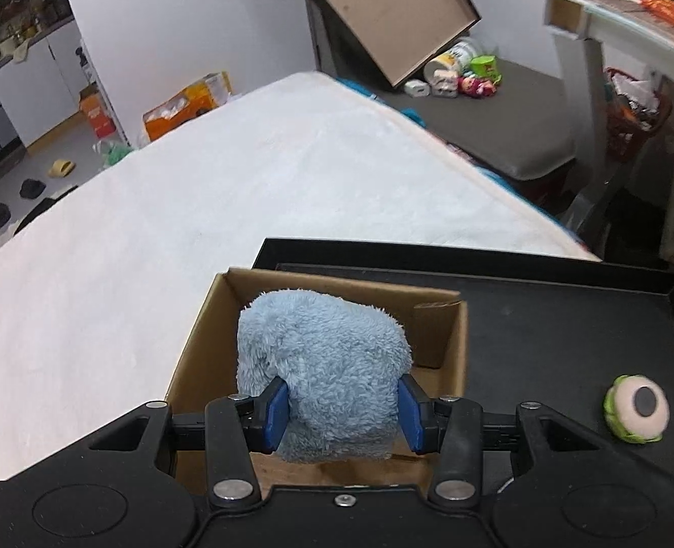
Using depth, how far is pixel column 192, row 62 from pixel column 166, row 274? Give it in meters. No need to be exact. about 1.18 meters
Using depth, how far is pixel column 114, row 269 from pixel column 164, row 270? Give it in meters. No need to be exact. about 0.08 meters
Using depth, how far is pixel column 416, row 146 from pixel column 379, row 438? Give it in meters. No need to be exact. about 0.38 meters
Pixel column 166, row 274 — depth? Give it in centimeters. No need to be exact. about 36 centimeters
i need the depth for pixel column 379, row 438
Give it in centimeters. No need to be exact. about 12 centimeters
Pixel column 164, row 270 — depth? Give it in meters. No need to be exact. about 0.37 meters
